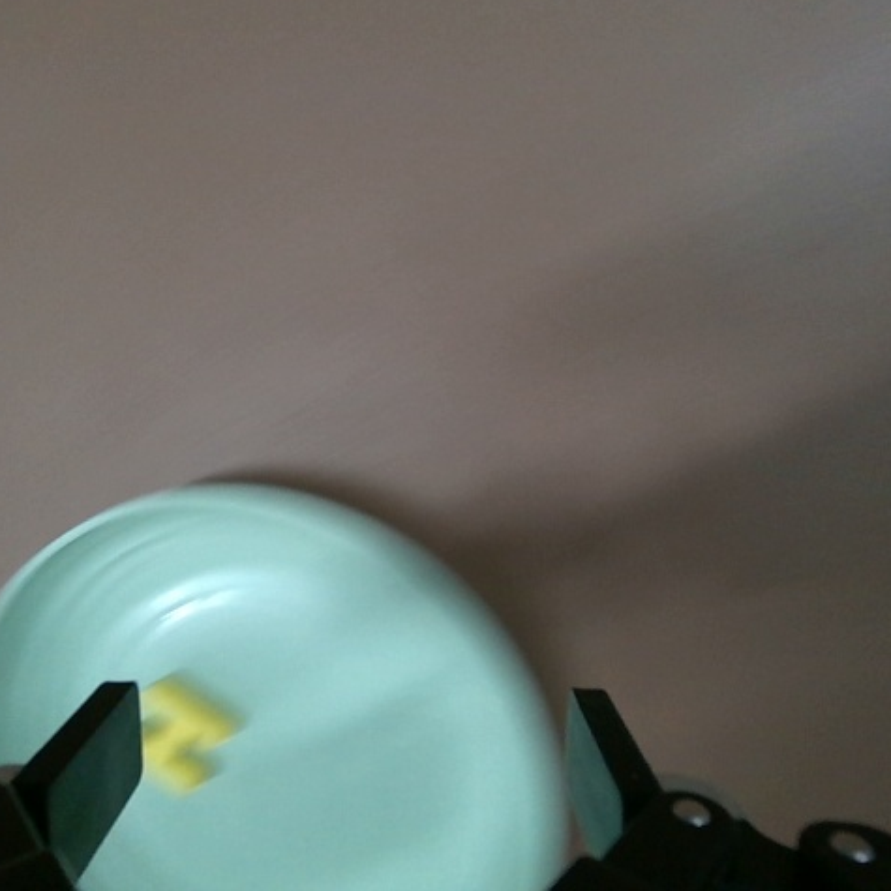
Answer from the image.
> Vertically, in the gripper's view, how far is the green plate seen at [359, 741] from the jaws' center line?
1.6 in down.
> Does the yellow letter seen at [188, 728] lie closer than 6 in to the tips of the claw?
Yes.
> How much further along its pointing direction must the tool tip go to reach the level of the green plate seen at [359, 741]?
2.9 in.
